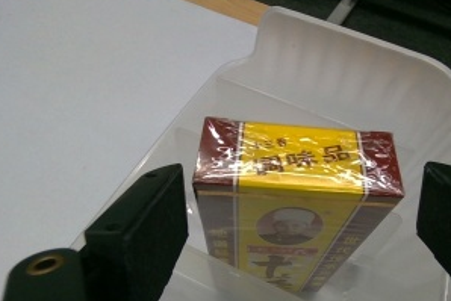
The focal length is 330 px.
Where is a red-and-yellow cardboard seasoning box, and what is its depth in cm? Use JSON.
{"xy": [298, 185], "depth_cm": 9.2}
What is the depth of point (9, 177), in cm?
21.8
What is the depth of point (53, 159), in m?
0.228
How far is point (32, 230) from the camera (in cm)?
20.0
